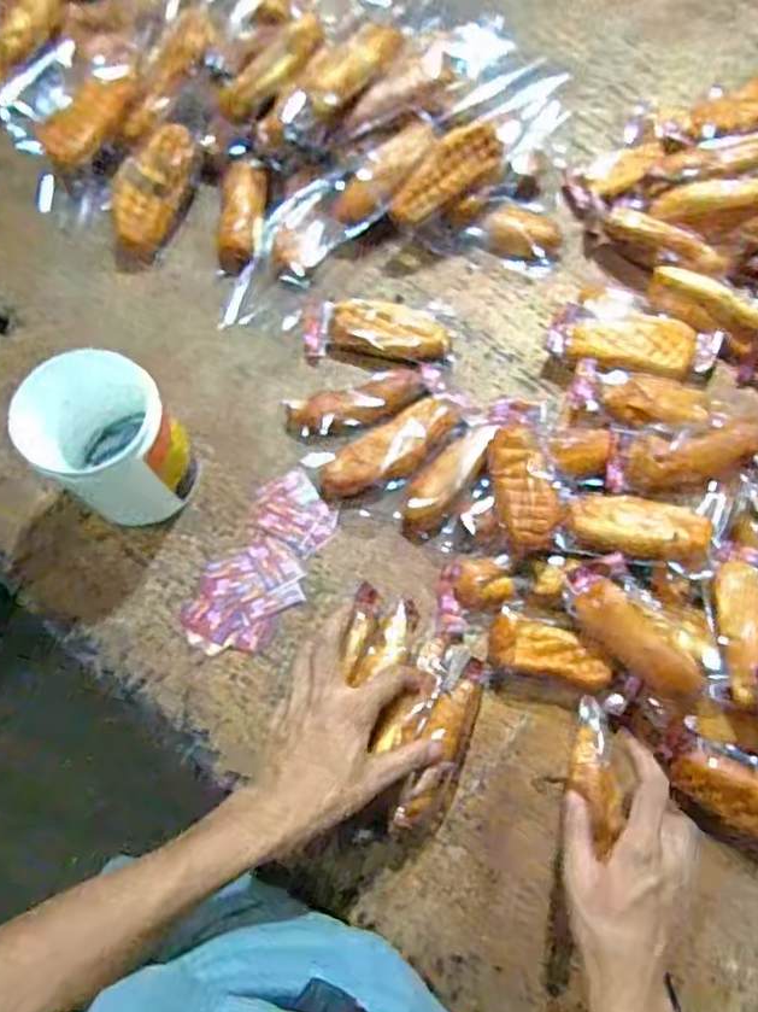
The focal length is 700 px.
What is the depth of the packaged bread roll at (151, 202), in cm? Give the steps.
Endpoints: (192, 133), (118, 258)
Physical size ≈ 15.0 cm
Size in pixels = √((192 − 118)² + (258 − 133)²) = 145 px
Depth = focal length × physical size / size in pixels = 700 × 15.0 / 145 = 72.4 cm
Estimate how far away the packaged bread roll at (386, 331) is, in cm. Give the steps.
Endpoints: (304, 326), (451, 338)
Physical size ≈ 15.0 cm
Size in pixels = √((451 − 304)² + (338 − 326)²) = 147 px
Depth = focal length × physical size / size in pixels = 700 × 15.0 / 147 = 71.4 cm
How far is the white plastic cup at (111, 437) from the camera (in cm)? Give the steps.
Endpoints: (19, 384), (185, 501)
Physical size ≈ 17.2 cm
Size in pixels = √((185 − 19)² + (501 − 384)²) = 203 px
Depth = focal length × physical size / size in pixels = 700 × 17.2 / 203 = 59.3 cm
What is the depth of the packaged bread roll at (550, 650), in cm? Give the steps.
Endpoints: (488, 635), (612, 672)
Physical size ≈ 11.3 cm
Size in pixels = √((612 − 488)² + (672 − 635)²) = 129 px
Depth = focal length × physical size / size in pixels = 700 × 11.3 / 129 = 61.3 cm
